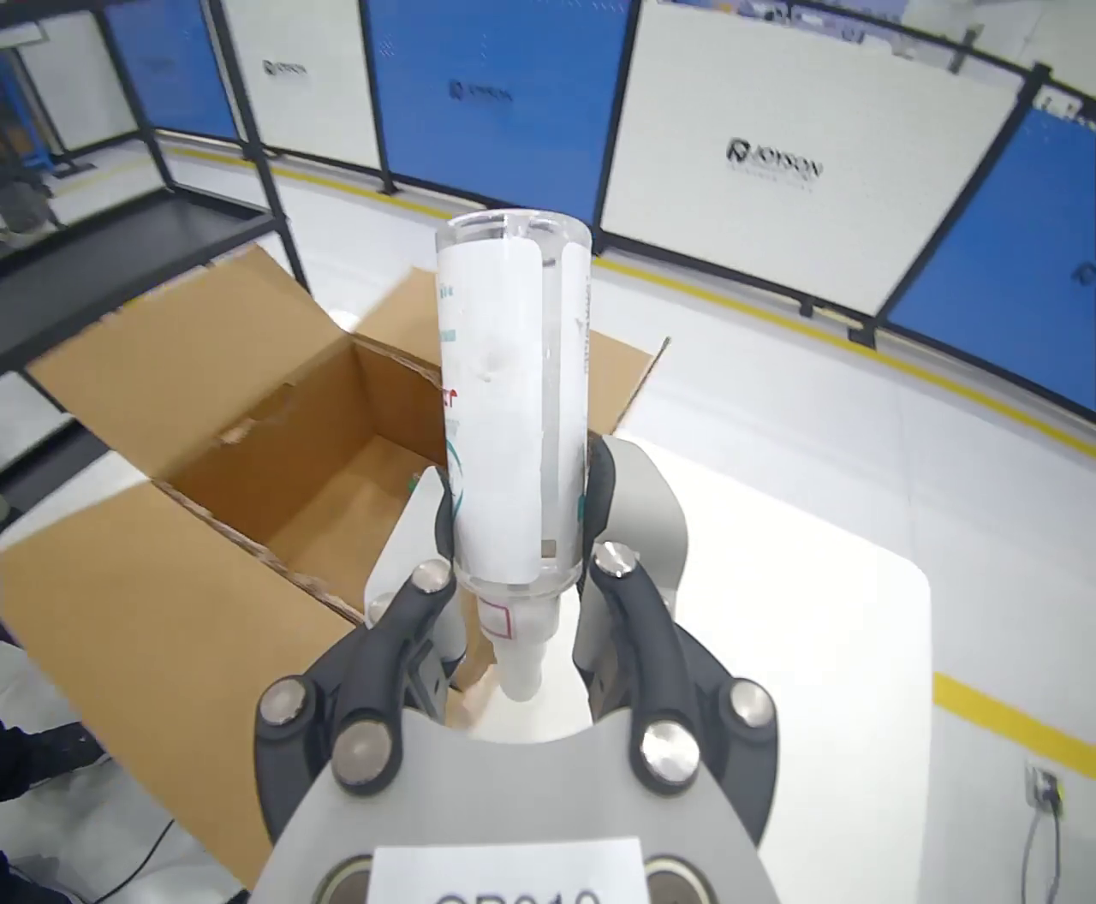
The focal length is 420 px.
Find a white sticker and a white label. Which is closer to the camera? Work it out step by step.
White sticker: pixel (509, 869), depth ≈ 4.8 cm
White label: pixel (492, 402), depth ≈ 9.4 cm
Comparison: 4.8 < 9.4
Answer: white sticker
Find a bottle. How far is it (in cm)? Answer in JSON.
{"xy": [561, 342], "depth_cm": 9.4}
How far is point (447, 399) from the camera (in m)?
0.10
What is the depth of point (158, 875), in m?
0.49
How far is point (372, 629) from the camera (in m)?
0.07
